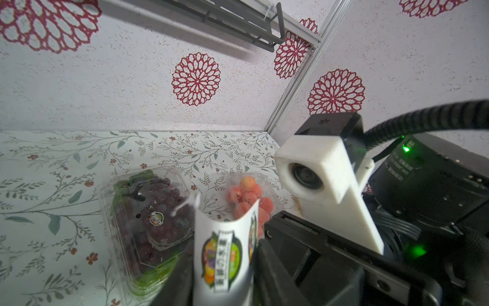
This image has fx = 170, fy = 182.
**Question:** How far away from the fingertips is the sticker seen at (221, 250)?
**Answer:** I estimate 1.3 inches.

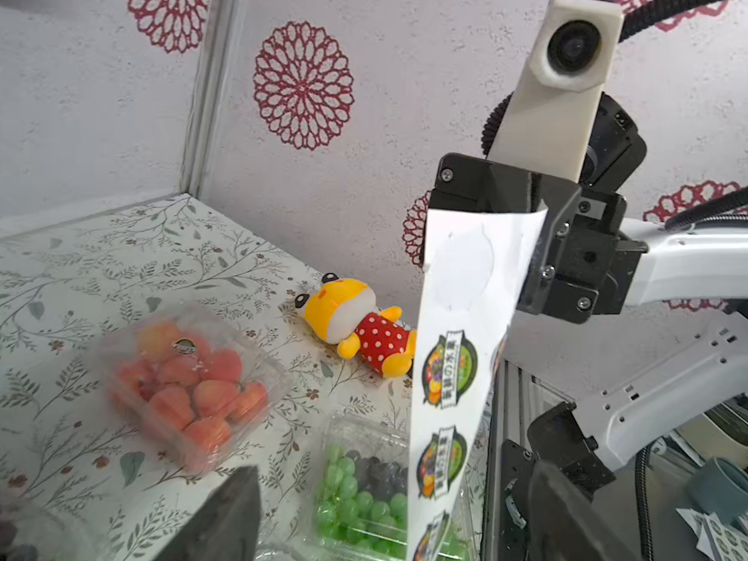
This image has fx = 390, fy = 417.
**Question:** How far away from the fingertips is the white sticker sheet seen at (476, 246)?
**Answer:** I estimate 2.3 inches.

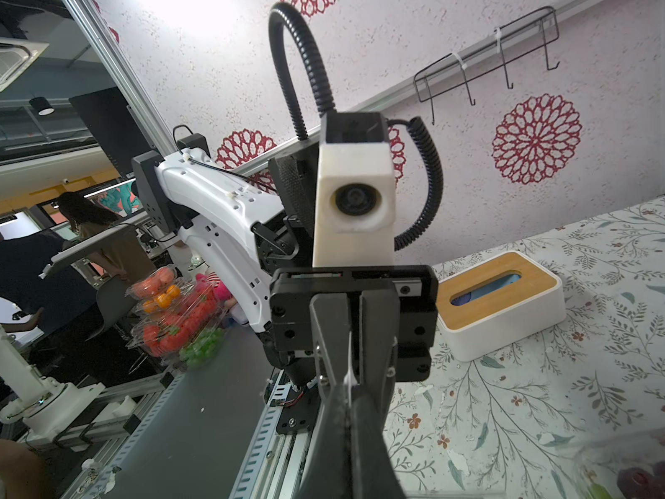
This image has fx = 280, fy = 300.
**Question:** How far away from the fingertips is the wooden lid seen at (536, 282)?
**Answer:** I estimate 16.8 inches.

